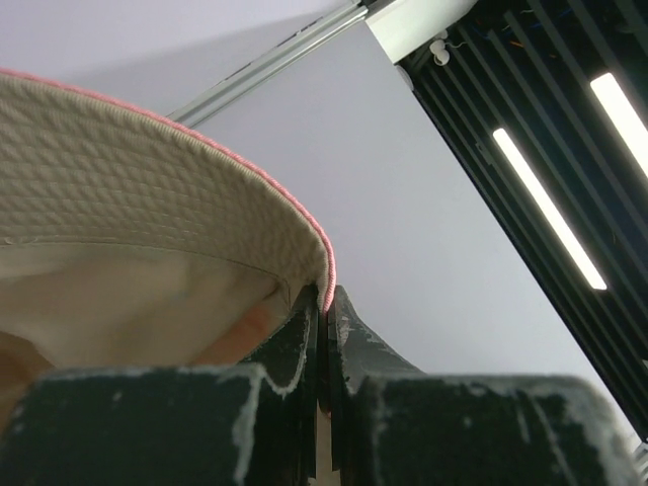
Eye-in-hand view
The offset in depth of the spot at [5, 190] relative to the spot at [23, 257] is -2.3 cm.
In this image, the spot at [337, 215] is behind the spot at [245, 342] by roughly 54.1 cm.
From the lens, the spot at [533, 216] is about 279.4 cm away.
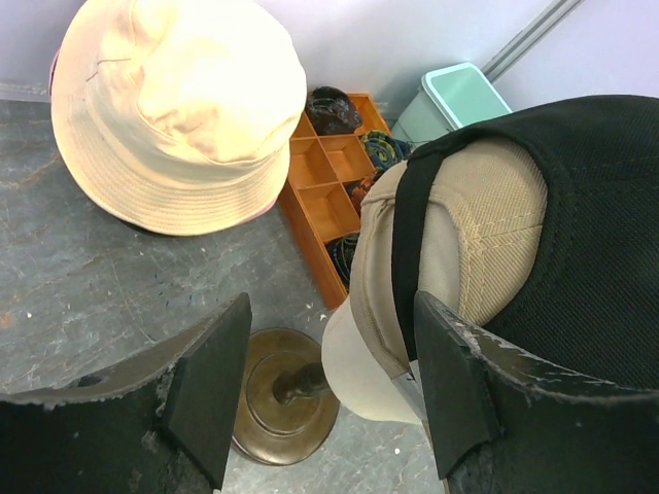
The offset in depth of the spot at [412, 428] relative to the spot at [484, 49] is -23.2 cm.
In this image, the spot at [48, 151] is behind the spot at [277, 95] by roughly 12.3 cm.
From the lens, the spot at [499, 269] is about 14.1 cm away.
